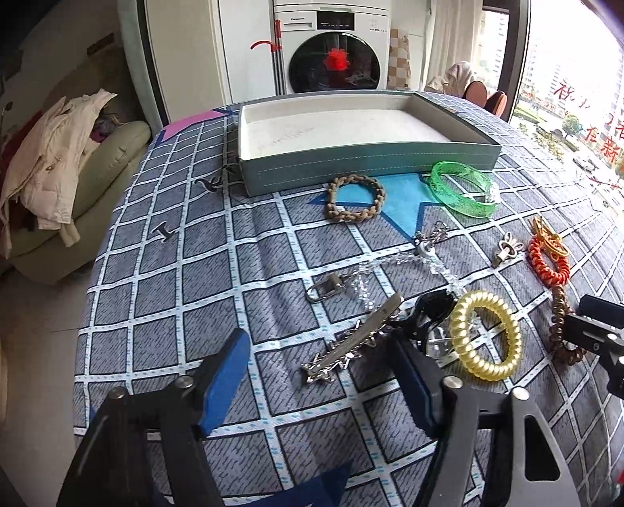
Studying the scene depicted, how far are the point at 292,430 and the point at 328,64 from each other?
1.426m

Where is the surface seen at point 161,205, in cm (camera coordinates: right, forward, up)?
(-15.4, 22.0, 5.1)

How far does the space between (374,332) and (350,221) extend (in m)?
0.088

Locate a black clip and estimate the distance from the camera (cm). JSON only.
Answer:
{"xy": [428, 311], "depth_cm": 11.0}

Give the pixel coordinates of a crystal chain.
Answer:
[396,262]

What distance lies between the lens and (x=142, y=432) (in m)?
0.052

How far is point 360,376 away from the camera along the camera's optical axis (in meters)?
0.110

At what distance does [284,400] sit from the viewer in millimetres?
105

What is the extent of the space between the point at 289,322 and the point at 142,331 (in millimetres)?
102

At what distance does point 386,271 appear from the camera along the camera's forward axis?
15.1cm

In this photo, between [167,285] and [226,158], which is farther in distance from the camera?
[226,158]

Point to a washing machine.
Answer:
(336,53)

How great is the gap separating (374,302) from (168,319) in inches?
5.10

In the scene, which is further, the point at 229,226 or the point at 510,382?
the point at 229,226

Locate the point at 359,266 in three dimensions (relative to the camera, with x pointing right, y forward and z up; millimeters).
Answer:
(29, 150, -8)

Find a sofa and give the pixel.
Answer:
(103, 175)

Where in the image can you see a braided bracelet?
(356, 198)

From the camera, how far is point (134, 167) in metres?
0.712

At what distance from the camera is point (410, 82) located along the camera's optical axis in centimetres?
120.2

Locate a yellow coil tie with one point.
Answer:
[485,335]

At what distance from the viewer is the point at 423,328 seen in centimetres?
11.0

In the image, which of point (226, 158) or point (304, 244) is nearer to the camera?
point (304, 244)

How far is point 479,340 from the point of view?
0.115 metres
